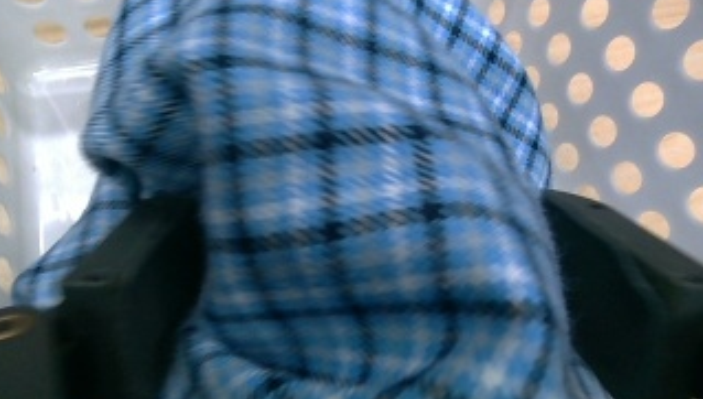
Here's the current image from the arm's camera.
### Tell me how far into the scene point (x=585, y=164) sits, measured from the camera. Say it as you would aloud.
fourteen centimetres

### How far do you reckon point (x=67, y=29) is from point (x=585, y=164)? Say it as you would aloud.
sixteen centimetres

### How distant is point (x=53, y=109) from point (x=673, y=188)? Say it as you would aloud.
seventeen centimetres

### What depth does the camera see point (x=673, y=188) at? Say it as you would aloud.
twelve centimetres

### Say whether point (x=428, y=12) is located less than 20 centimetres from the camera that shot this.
yes

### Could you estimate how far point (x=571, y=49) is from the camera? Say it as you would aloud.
fourteen centimetres

